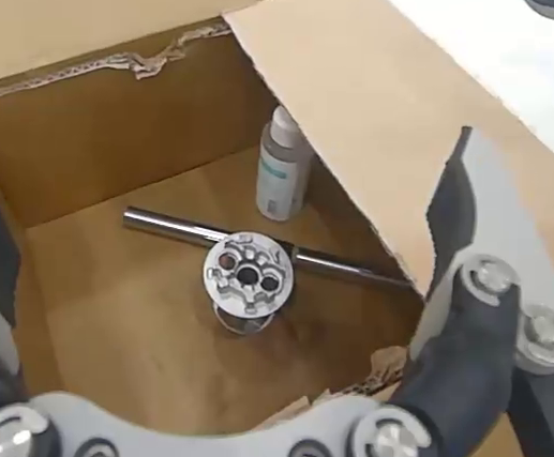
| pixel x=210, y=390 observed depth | 37.3 centimeters |
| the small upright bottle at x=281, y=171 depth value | 37.2 centimeters |
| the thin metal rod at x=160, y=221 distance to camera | 41.3 centimeters |
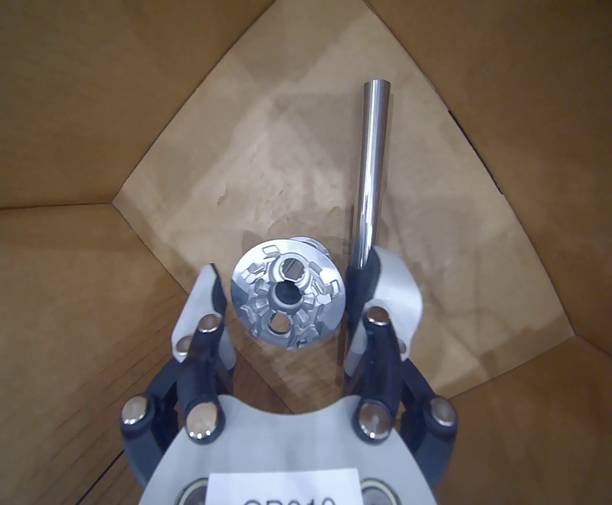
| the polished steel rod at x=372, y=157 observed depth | 12.5 centimeters |
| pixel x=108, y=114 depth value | 12.0 centimeters |
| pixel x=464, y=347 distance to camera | 16.6 centimeters |
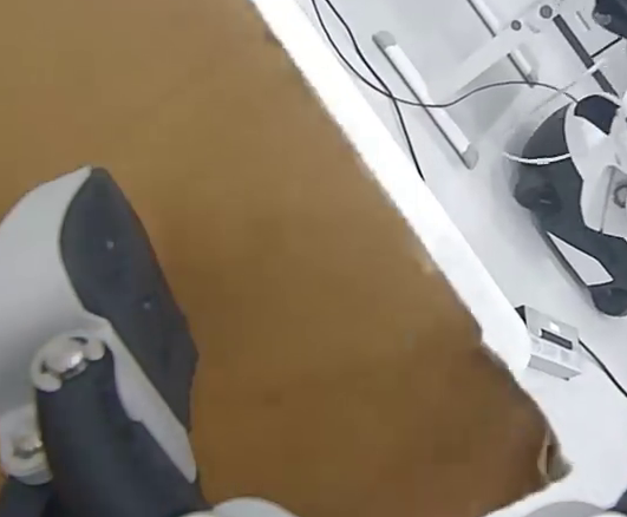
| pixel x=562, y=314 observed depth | 169.4 centimeters |
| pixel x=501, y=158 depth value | 180.0 centimeters |
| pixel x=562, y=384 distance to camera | 158.6 centimeters |
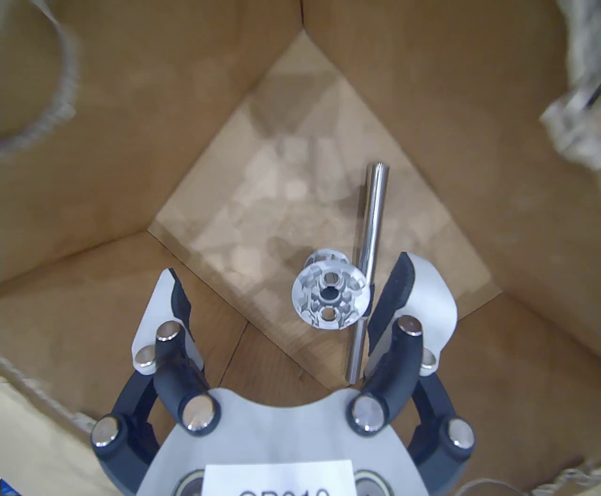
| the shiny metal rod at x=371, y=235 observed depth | 20.8 centimeters |
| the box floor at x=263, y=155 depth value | 20.2 centimeters |
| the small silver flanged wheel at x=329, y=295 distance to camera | 18.2 centimeters |
